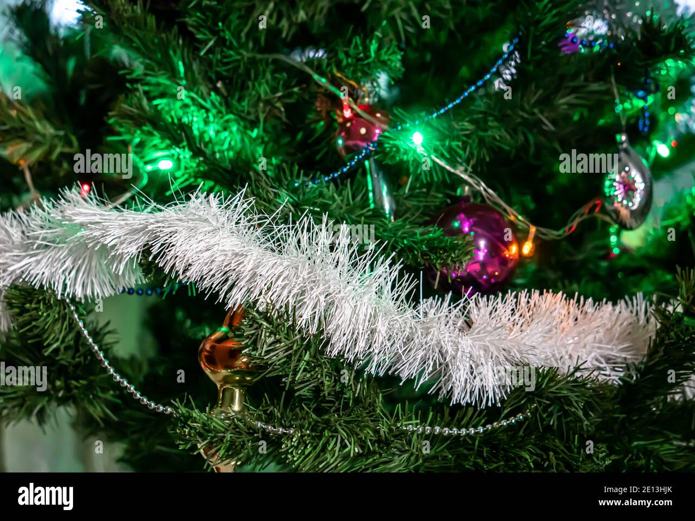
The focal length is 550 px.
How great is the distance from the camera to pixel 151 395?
67cm

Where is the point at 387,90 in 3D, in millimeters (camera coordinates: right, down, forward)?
(54, -227, 727)

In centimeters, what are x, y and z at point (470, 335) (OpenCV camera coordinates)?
(11, 7, 47)

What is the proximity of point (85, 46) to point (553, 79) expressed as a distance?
0.61 metres

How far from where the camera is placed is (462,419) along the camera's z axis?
53 cm

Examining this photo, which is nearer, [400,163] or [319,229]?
[319,229]

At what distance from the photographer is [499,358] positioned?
468 millimetres

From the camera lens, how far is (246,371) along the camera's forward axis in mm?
481

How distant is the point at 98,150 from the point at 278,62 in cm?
26

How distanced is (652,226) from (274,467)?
61cm

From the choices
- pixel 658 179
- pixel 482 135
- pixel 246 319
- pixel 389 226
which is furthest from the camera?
pixel 658 179

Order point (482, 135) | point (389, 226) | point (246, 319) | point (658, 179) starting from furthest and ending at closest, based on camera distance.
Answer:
point (658, 179)
point (482, 135)
point (389, 226)
point (246, 319)

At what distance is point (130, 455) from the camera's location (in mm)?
696

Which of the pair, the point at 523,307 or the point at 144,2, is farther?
the point at 144,2

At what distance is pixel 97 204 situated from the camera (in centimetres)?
51

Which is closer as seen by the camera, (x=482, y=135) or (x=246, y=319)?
(x=246, y=319)

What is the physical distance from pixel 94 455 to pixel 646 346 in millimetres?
682

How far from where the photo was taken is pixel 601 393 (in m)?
0.50

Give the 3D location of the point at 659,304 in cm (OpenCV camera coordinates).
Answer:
(30, 4, 53)

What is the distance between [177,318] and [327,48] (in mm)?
381

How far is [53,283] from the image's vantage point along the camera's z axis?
1.71 feet

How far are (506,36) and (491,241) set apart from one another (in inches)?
11.9

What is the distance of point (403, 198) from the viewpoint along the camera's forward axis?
1.98 feet
